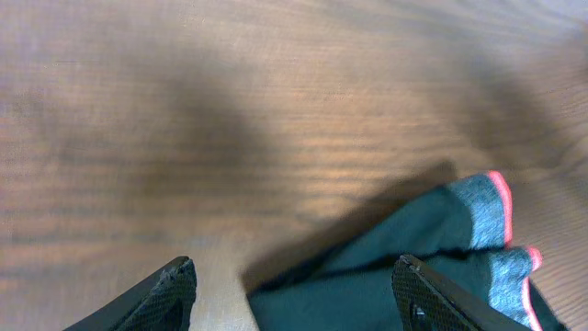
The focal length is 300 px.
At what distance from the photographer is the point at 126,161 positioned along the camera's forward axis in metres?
0.20

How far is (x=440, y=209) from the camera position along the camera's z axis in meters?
0.24

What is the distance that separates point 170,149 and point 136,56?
7.9 cm

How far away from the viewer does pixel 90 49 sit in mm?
215

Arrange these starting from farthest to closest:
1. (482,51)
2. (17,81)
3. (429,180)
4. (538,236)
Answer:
1. (482,51)
2. (538,236)
3. (429,180)
4. (17,81)

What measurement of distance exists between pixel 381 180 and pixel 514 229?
16.0 cm

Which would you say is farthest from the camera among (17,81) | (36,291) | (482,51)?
(482,51)

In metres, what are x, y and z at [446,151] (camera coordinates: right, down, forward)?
(0.153, -0.015, 0.304)

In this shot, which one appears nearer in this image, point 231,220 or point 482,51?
point 231,220

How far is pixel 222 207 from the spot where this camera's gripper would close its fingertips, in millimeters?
127

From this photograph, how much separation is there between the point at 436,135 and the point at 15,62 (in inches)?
13.83

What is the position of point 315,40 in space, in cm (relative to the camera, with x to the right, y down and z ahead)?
(1.9, -12.2, 29.1)

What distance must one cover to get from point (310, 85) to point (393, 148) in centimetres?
9.7

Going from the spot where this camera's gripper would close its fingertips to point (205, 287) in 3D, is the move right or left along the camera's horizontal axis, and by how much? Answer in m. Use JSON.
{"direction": "left", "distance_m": 0.058}

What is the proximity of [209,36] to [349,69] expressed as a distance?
13.4cm

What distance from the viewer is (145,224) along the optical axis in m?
0.19

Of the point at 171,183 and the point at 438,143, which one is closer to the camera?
the point at 171,183

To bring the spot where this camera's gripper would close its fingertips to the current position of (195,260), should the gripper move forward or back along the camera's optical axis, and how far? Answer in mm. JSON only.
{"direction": "forward", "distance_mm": 100}

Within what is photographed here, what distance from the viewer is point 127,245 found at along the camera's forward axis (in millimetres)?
185

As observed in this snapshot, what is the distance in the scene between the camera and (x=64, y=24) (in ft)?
0.71

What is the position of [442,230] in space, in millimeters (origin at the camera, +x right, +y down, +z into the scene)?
(119, 53, 243)

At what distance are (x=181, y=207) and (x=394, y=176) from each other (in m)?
0.18

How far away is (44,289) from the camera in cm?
16.5

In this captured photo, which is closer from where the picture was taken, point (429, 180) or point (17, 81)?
point (17, 81)

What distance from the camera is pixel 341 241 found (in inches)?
9.23

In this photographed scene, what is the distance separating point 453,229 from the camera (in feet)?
0.79

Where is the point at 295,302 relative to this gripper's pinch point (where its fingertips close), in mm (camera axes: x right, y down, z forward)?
(0, 59, 107)
